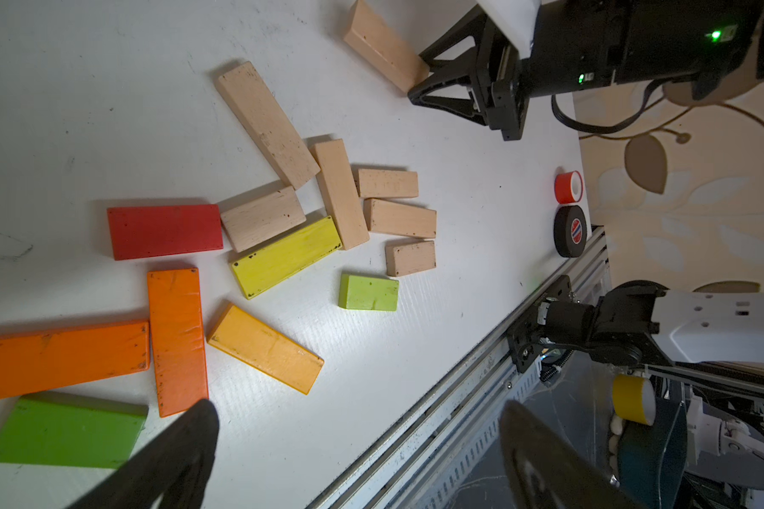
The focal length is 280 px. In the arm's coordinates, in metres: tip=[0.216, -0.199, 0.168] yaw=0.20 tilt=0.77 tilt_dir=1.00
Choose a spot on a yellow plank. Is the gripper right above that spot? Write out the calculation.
Yellow plank: at (242, 337)
Spot straight below the gripper: (253, 337)
Gap right in the image ≈ -0.007 m
Gap up in the image ≈ 0.000 m
Image right, in the arm's axes = (cos(yaw), sin(yaw)) = (cos(0.20), sin(0.20)) = (0.980, 0.199)
Image up, in the arm's axes = (-sin(yaw), cos(yaw)) = (-0.199, 0.980)
Move = gap right * image right + gap up * image up = -0.007 * (0.980, 0.199) + 0.000 * (-0.199, 0.980) = (-0.007, -0.001) m
New position = tip + move = (0.216, -0.199) + (-0.007, -0.001) = (0.209, -0.200) m
Length of the move = sqrt((-0.007)^2 + (-0.001)^2) = 0.007 m
Lined up (within 0.02 m)? 0.007 < 0.02, so yes
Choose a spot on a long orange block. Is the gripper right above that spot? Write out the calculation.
Long orange block: at (35, 372)
Spot straight below the gripper: (253, 337)
Gap right in the image ≈ -0.111 m
Gap up in the image ≈ -0.004 m
Image right, in the arm's axes = (cos(yaw), sin(yaw)) = (cos(0.20), sin(0.20)) = (0.980, 0.199)
Image up, in the arm's axes = (-sin(yaw), cos(yaw)) = (-0.199, 0.980)
Move = gap right * image right + gap up * image up = -0.111 * (0.980, 0.199) + (-0.004) * (-0.199, 0.980) = (-0.108, -0.026) m
New position = tip + move = (0.216, -0.199) + (-0.108, -0.026) = (0.108, -0.225) m
Length of the move = sqrt((-0.108)^2 + (-0.026)^2) = 0.111 m
Lined up (within 0.02 m)? 0.111 >= 0.02, so no
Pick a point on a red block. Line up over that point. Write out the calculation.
Red block: at (174, 229)
Spot straight below the gripper: (253, 337)
Gap right in the image ≈ -0.050 m
Gap up in the image ≈ 0.071 m
Image right, in the arm's axes = (cos(yaw), sin(yaw)) = (cos(0.20), sin(0.20)) = (0.980, 0.199)
Image up, in the arm's axes = (-sin(yaw), cos(yaw)) = (-0.199, 0.980)
Move = gap right * image right + gap up * image up = -0.050 * (0.980, 0.199) + 0.071 * (-0.199, 0.980) = (-0.063, 0.060) m
New position = tip + move = (0.216, -0.199) + (-0.063, 0.060) = (0.153, -0.139) m
Length of the move = sqrt((-0.063)^2 + 0.060^2) = 0.087 m
Lined up before the move (within 0.02 m)? 0.087 >= 0.02, so no
